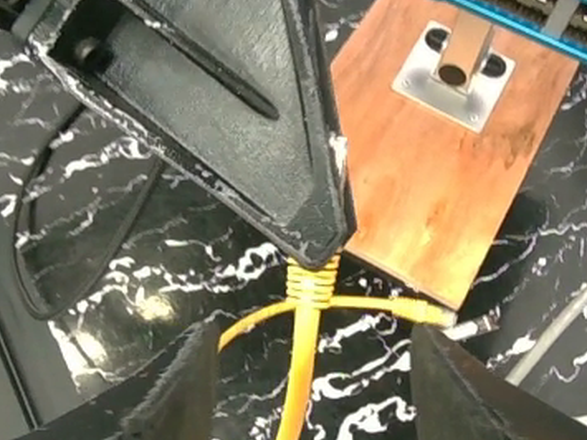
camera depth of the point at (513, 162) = 24.6 inches.
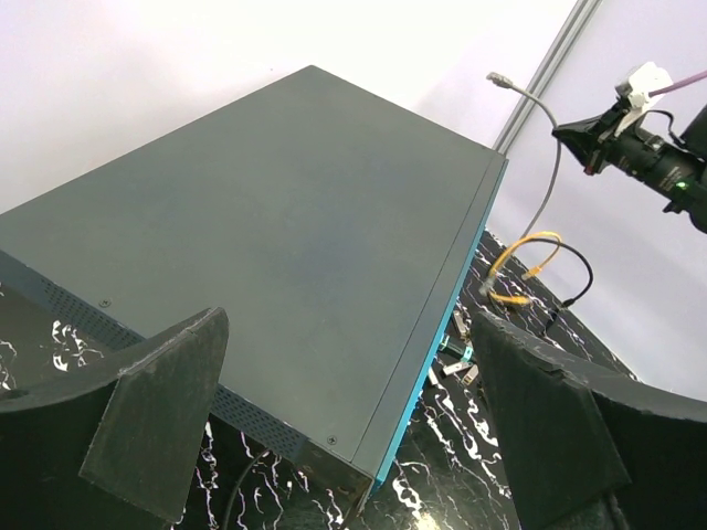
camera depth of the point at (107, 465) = 3.1 inches.
